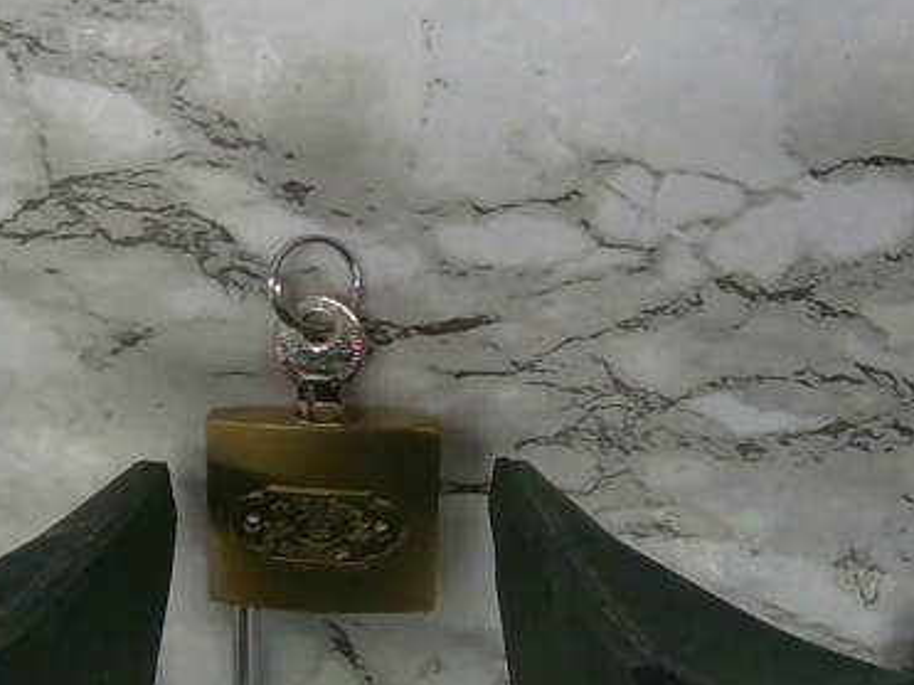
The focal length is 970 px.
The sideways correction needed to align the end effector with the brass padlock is 1mm left.
